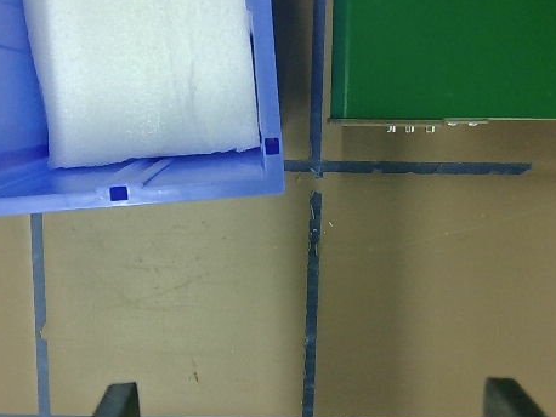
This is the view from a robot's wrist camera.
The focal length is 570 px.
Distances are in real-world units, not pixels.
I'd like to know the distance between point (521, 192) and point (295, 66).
22.4 centimeters
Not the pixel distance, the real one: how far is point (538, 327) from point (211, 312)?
29.7 centimeters
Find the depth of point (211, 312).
50.9 centimeters
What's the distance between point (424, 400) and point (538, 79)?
30.4 centimeters
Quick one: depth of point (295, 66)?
46.7 centimeters
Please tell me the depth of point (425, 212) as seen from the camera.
49.6 centimeters
